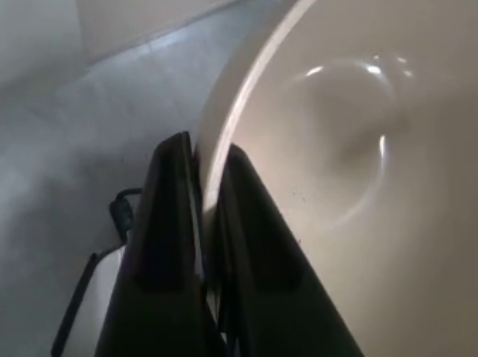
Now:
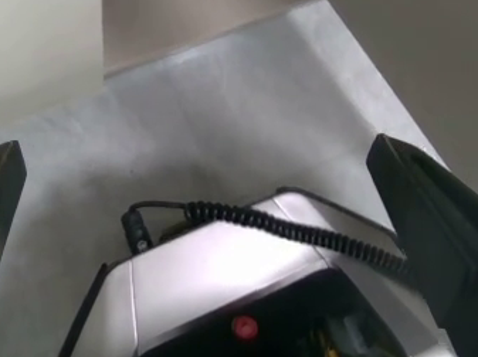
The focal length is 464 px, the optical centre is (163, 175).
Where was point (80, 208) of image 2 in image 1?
[70, 199]
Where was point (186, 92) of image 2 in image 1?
[173, 76]
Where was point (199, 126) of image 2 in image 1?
[187, 110]
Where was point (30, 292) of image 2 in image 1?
[24, 285]
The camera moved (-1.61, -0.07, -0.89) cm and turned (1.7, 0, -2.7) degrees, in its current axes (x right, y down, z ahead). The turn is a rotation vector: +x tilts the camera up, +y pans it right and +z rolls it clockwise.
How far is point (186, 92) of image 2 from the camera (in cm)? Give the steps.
Same point in image 1: (173, 76)
Lens distortion: small
Corrected for the turn = (173, 76) rotated by (-1.7, 0, 2.7) degrees = (177, 91)
Shift in x = 177 - 186 = -9 px, too small to triangulate
Estimated depth: about 77.7 cm
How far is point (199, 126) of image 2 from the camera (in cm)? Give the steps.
Same point in image 1: (187, 110)
Lens distortion: small
Corrected for the turn = (187, 110) rotated by (-1.7, 0, 2.7) degrees = (190, 125)
Shift in x = 190 - 199 = -9 px, too small to triangulate
Estimated depth: about 77.2 cm
